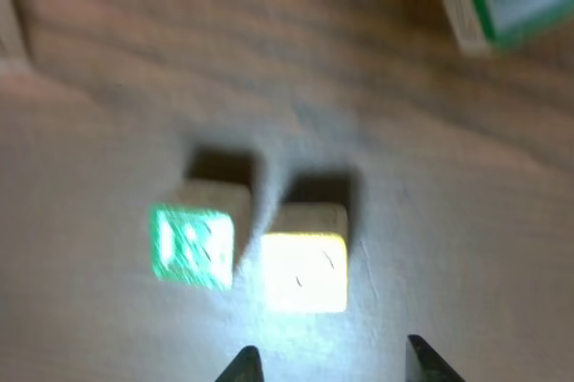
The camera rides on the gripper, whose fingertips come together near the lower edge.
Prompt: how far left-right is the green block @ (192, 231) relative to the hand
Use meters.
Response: Approximately 0.046 meters to the left.

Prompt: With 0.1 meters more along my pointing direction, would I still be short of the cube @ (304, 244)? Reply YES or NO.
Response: NO

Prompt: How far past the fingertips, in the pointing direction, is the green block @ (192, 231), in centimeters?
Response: Close to 5.9 centimeters.

